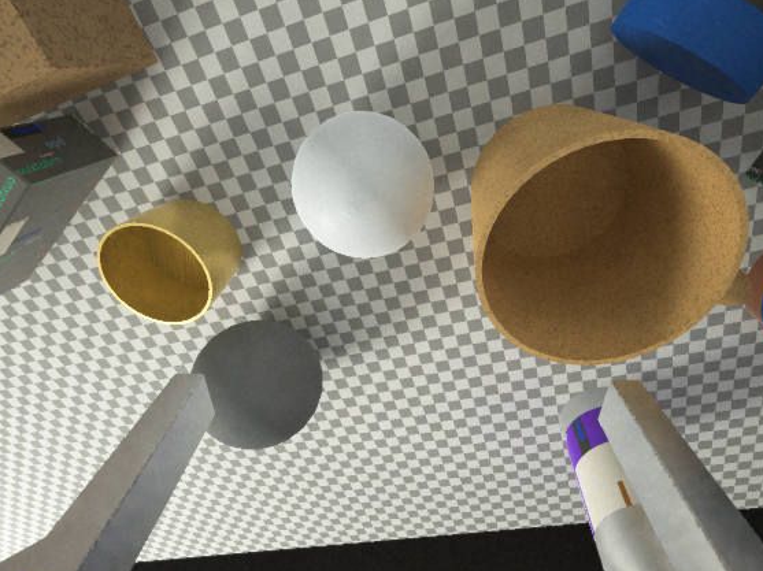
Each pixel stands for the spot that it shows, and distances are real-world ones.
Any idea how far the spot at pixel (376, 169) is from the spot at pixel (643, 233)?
4.3 in
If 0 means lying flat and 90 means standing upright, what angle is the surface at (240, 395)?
35 degrees
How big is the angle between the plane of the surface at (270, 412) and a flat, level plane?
35 degrees
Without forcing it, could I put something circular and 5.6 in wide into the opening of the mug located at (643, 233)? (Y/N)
N
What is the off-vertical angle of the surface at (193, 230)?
1 degree
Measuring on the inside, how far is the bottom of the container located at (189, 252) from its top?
1.2 in
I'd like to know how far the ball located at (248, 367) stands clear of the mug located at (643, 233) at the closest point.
4.0 in
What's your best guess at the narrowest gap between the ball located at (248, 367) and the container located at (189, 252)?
0.6 in
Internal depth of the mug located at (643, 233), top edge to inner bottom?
3.0 in
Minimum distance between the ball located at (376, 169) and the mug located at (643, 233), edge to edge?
0.6 in
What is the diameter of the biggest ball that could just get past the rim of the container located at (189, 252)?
1.9 in
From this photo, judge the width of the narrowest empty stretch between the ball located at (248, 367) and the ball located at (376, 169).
2.3 in
